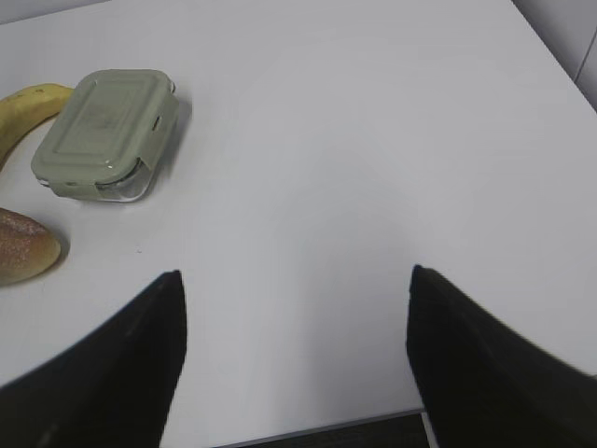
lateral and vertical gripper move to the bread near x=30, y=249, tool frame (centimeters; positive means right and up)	-21.1, -11.2
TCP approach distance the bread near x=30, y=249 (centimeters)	23.1
